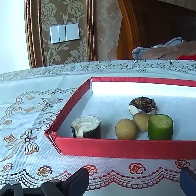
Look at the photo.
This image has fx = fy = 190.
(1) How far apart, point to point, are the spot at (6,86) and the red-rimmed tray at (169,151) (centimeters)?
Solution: 48.5
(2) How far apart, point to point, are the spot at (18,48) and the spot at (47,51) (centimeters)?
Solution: 15.5
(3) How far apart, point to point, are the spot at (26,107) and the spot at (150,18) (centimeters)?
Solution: 125.9
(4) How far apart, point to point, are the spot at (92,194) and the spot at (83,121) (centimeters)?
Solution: 8.8
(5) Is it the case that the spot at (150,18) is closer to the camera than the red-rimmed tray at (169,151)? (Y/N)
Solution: N
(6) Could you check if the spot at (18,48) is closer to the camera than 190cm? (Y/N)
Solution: Y
